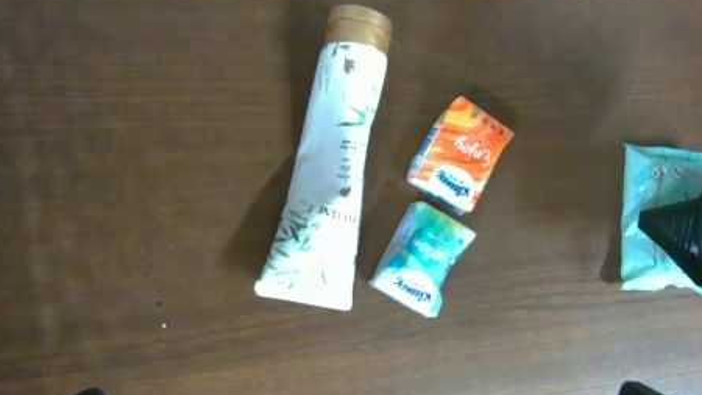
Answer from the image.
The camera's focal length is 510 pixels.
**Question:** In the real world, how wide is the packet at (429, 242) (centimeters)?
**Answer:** 4.8 cm

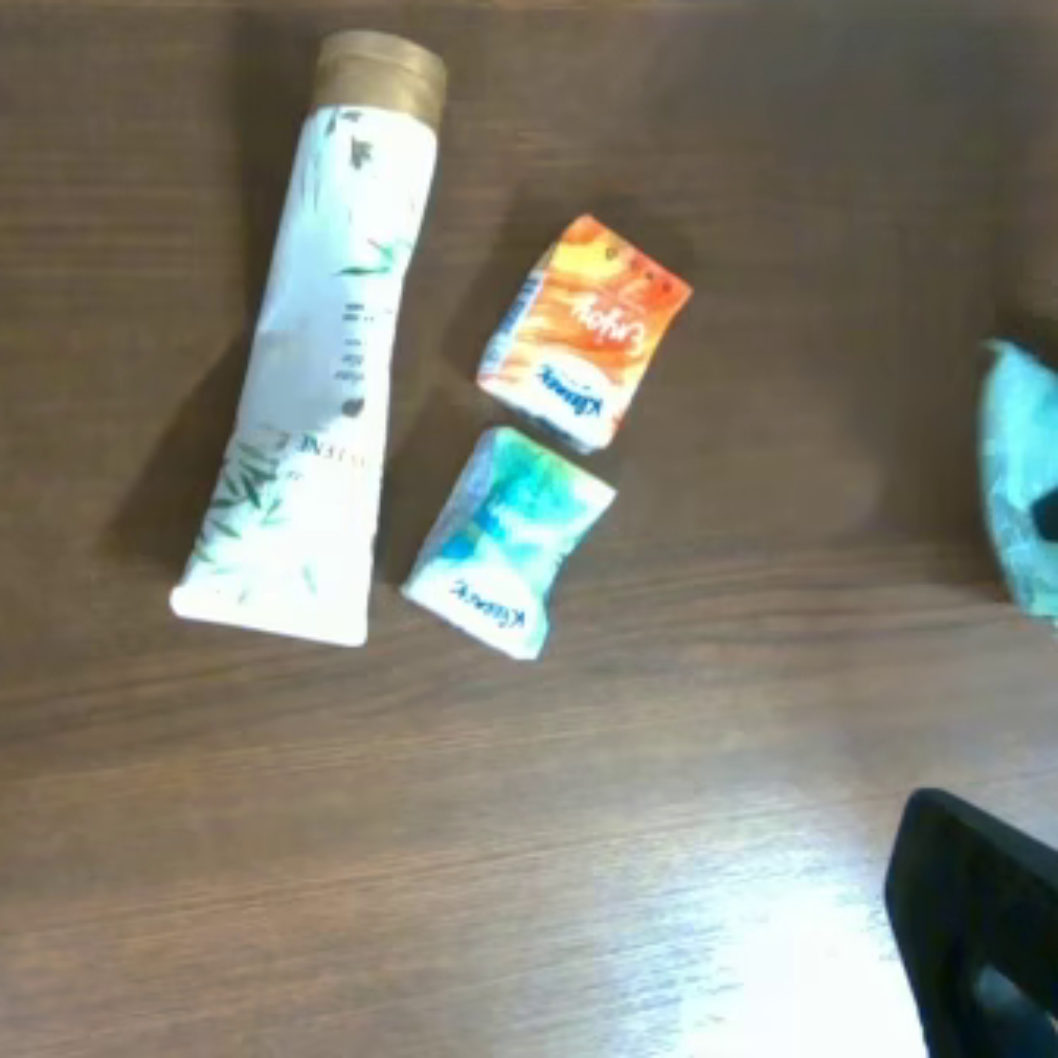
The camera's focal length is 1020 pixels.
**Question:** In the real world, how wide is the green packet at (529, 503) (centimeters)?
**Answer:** 4.5 cm

